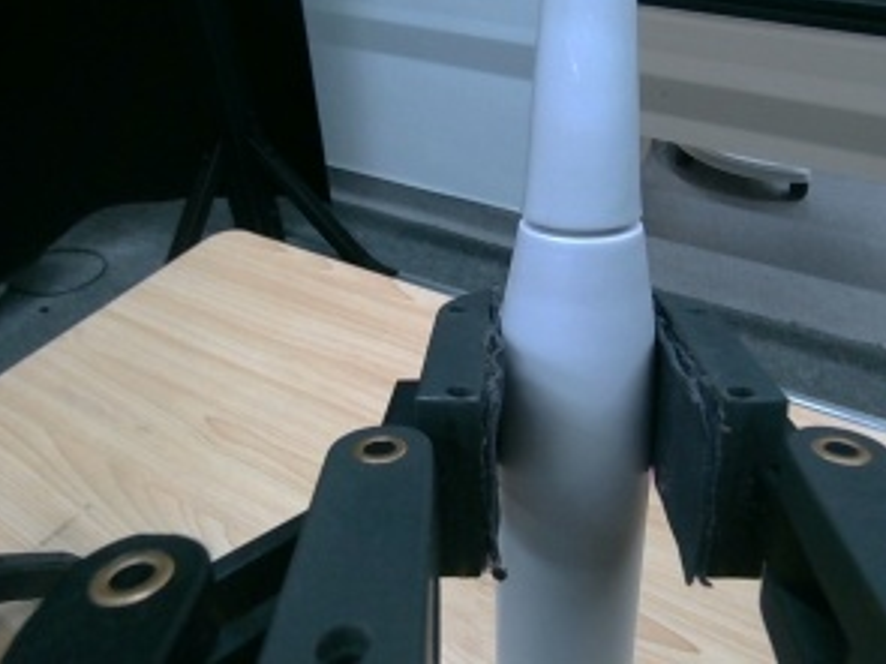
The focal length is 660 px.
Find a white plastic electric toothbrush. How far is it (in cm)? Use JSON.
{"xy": [575, 335], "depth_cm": 8.6}
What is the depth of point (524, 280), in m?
0.09
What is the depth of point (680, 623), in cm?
32.6
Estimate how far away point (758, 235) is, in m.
1.60
